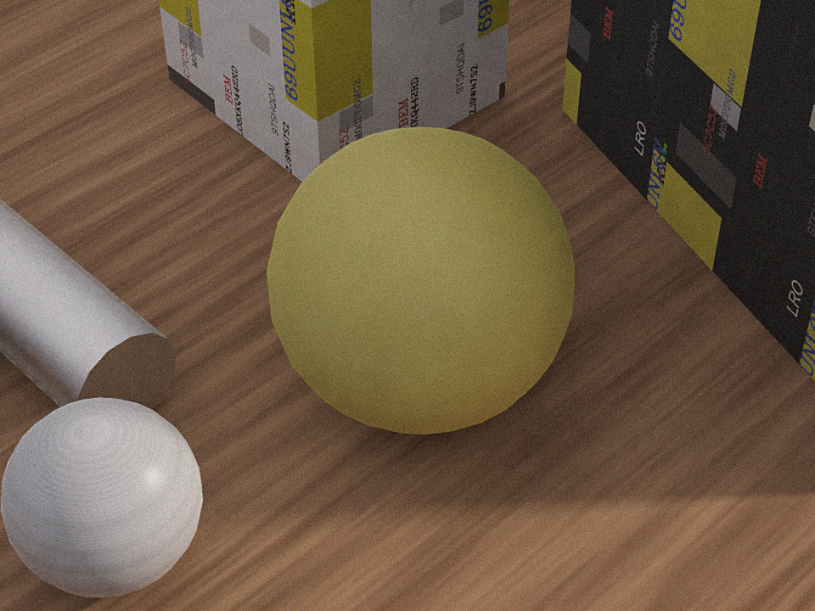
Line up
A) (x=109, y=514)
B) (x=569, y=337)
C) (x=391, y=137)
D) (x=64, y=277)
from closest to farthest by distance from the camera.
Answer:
(x=109, y=514)
(x=391, y=137)
(x=64, y=277)
(x=569, y=337)

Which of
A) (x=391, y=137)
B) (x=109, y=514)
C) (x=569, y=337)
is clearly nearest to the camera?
(x=109, y=514)

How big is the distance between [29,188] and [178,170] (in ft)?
0.130

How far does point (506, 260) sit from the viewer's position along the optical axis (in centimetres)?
31.4

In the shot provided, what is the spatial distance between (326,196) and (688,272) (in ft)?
0.373

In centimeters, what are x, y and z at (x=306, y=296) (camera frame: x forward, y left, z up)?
(31.9, 2.0, 0.2)

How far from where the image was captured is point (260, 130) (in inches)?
16.64

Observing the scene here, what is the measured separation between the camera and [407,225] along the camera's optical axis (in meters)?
0.311

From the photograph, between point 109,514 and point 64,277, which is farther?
point 64,277

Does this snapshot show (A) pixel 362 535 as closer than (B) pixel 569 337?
Yes

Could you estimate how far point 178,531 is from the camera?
307 millimetres

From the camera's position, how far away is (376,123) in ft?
1.354

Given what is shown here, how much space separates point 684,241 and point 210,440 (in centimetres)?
13.3

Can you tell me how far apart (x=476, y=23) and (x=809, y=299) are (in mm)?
121

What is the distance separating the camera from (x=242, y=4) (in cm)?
39.8

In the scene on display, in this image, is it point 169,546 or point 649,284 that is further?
point 649,284

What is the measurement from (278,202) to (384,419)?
103 mm

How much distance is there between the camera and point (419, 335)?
0.311 m

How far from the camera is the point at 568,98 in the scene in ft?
1.427

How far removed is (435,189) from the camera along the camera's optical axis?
314 millimetres

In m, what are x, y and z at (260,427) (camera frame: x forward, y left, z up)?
(0.356, 0.033, -0.028)

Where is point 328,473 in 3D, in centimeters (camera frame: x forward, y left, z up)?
(34.7, 1.7, -3.7)
